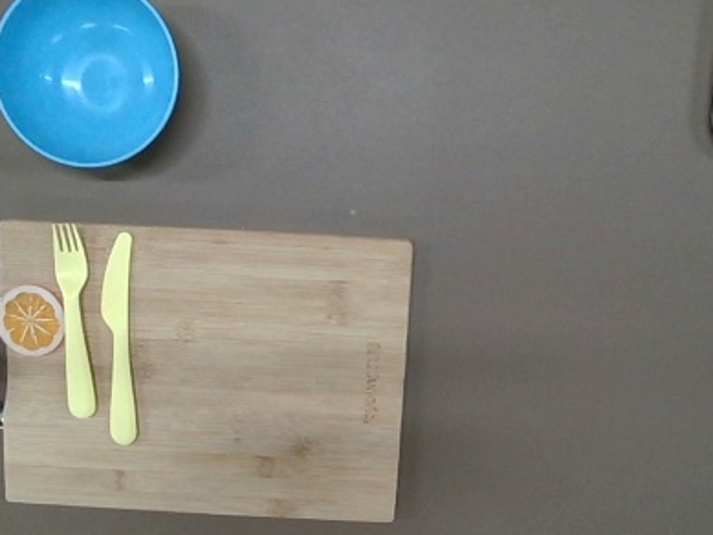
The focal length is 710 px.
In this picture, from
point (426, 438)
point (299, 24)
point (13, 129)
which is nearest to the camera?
point (13, 129)

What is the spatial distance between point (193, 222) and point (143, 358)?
11.7 cm

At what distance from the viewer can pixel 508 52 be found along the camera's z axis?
563 mm

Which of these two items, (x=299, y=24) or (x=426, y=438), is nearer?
(x=299, y=24)

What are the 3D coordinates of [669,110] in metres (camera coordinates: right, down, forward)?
(0.247, -0.123, 0.571)

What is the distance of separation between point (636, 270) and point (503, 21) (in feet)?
0.742

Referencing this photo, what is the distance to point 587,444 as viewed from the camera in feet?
1.962

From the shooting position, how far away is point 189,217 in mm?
570

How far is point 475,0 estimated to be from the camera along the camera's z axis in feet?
1.833

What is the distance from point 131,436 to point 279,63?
32.5cm

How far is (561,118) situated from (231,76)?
262 millimetres

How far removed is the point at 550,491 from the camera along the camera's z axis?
60.2cm

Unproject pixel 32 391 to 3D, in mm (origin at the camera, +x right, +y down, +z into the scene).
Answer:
(-266, 102, 570)

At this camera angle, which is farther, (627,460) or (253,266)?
(627,460)

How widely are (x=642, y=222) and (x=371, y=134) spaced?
0.755 ft

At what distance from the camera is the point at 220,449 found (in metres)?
0.580

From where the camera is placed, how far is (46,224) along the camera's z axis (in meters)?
0.555

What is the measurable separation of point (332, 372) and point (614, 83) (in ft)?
1.050

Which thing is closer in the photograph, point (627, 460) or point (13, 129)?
point (13, 129)

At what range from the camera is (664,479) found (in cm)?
60.2

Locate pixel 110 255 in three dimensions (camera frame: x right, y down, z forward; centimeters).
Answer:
(-19.5, -0.9, 55.8)

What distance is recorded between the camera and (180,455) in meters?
0.580

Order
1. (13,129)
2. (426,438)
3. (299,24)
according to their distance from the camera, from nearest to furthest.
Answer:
(13,129) < (299,24) < (426,438)
